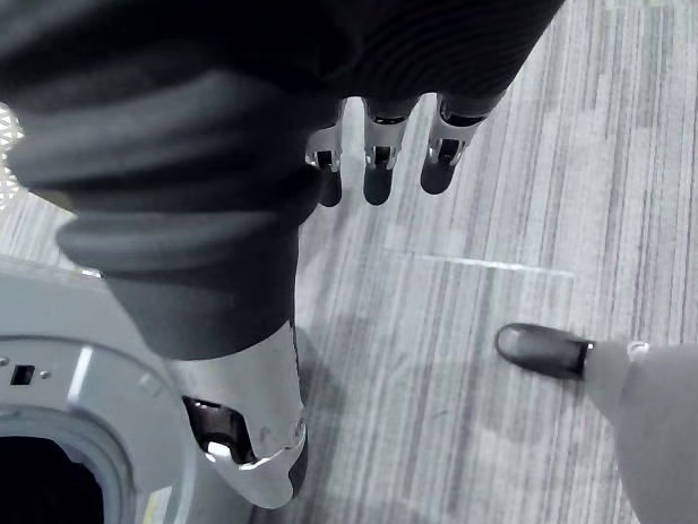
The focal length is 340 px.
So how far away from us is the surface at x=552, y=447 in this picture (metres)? 0.490 metres from the camera.
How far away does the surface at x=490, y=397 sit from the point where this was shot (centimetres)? Looks like 53.3 centimetres.
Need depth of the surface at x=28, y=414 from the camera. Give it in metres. The depth is 0.271 metres.
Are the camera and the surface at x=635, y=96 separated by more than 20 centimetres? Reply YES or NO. YES.
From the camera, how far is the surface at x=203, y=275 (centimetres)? Roughly 4.8 centimetres from the viewpoint.
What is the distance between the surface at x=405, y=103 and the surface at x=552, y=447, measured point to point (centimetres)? Roughly 57.0 centimetres in a straight line.
